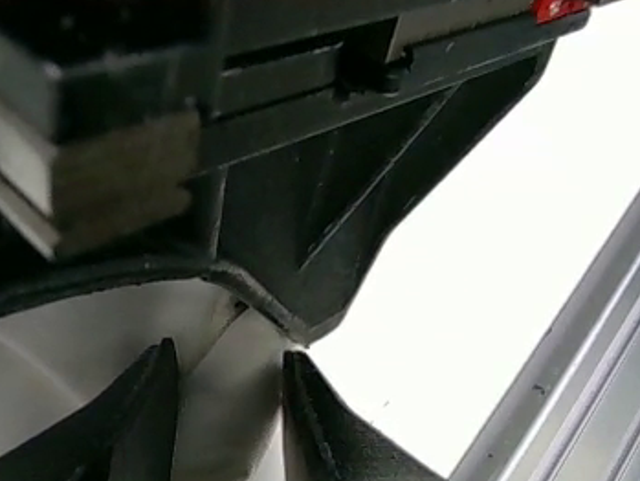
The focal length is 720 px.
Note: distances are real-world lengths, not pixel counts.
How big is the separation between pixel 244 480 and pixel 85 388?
0.04 m

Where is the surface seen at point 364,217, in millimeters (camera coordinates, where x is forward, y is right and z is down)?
(121, 7, -4)

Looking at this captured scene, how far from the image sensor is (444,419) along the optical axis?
0.21 metres

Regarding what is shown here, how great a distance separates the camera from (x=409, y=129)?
10.5 cm

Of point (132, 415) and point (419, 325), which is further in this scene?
point (419, 325)

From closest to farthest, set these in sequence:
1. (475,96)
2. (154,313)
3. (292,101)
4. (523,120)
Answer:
(292,101) < (475,96) < (154,313) < (523,120)

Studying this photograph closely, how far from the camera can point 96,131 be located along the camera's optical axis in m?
0.04

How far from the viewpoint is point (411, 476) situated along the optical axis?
0.08 meters

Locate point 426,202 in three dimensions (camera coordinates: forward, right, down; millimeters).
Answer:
(206, 29, -10)

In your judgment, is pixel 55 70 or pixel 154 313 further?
pixel 154 313

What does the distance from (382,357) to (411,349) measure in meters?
0.01

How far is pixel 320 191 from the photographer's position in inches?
4.12

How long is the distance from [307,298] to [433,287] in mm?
88

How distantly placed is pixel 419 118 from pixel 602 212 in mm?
178

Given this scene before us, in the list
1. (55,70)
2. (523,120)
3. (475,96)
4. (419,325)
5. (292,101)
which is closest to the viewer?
(55,70)

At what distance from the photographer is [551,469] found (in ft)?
0.76

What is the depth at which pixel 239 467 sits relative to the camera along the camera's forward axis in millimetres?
153

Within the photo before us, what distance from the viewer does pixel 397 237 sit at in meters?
0.20

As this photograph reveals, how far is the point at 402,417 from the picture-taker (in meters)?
0.20

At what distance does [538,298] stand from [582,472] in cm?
6.2

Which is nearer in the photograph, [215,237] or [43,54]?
[43,54]

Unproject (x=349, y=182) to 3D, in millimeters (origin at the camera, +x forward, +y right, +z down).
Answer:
(108, 4, -8)

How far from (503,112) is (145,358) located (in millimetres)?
77
